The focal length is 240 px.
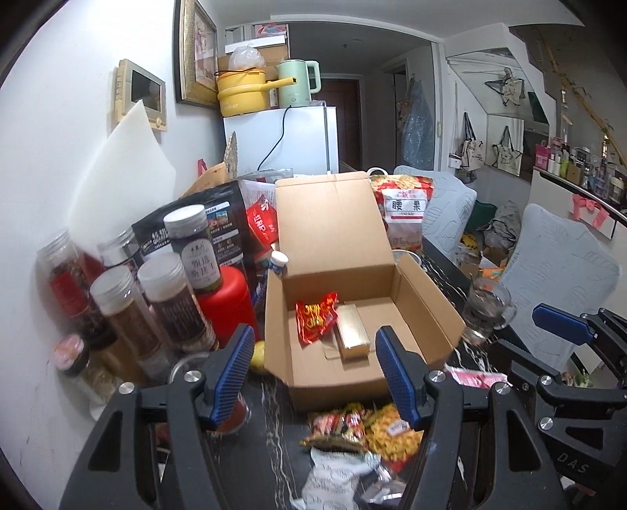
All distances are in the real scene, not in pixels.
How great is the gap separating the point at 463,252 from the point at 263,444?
2019 mm

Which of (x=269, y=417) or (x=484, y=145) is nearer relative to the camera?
(x=269, y=417)

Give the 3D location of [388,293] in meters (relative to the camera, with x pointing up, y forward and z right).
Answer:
(-0.062, 0.518, 0.169)

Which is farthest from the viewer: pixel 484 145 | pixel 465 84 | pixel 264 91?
pixel 484 145

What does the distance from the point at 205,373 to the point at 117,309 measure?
20.9 cm

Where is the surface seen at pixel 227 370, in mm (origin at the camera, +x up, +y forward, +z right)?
(-40, 81, -32)

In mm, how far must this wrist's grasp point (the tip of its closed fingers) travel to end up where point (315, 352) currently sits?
302

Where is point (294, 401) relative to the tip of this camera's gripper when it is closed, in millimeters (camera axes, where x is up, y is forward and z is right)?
(-151, 161, -24)

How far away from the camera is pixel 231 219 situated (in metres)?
0.417

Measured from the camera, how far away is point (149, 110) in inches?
14.80

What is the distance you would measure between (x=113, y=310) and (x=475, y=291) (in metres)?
0.530

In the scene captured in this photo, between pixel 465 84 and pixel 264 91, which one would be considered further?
pixel 465 84

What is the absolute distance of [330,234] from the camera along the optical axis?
0.498 meters

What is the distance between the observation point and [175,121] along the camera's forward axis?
0.570 metres

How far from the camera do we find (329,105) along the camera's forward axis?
3.210 meters

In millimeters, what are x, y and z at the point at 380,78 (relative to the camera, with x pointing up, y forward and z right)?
(2647, 2546, 968)

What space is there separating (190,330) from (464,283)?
619 mm

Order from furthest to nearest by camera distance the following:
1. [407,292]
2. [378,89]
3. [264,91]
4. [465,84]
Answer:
[378,89], [465,84], [264,91], [407,292]

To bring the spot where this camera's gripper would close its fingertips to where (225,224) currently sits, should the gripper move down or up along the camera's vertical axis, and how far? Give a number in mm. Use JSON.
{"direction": "up", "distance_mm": 108}

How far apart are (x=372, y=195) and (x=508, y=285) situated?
59.3 cm

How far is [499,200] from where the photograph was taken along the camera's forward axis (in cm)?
172.2

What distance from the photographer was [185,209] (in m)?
0.290

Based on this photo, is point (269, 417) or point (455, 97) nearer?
point (269, 417)

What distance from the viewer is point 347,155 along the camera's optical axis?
11.998 ft

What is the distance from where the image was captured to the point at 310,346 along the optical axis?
1.371 ft

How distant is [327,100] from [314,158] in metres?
3.000

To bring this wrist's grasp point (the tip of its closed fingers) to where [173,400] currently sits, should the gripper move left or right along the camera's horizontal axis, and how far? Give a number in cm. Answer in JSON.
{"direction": "left", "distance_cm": 4.5}
